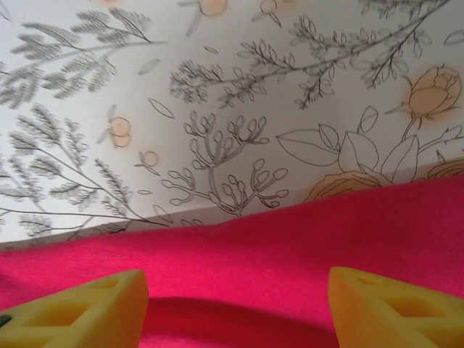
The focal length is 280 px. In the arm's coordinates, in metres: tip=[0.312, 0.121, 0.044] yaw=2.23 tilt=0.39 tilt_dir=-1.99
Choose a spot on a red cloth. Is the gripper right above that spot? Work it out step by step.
Red cloth: at (237, 283)
Spot straight below the gripper: (248, 254)
Error right in the picture ≈ -0.005 m
Error up in the picture ≈ -0.013 m
Picture right, in the arm's axes = (cos(yaw), sin(yaw)) = (cos(2.23), sin(2.23)) = (-0.612, 0.790)
Picture up, in the arm's axes = (-sin(yaw), cos(yaw)) = (-0.790, -0.612)
Move = error right * picture right + error up * picture up = -0.005 * (-0.612, 0.790) + (-0.013) * (-0.790, -0.612) = (0.013, 0.004) m
Target = tip + move = (0.312, 0.121) + (0.013, 0.004) = (0.325, 0.125) m
Distance to move = sqrt(0.013^2 + 0.004^2) = 0.014 m
Lined up (within 0.02 m)? 0.014 < 0.02, so yes
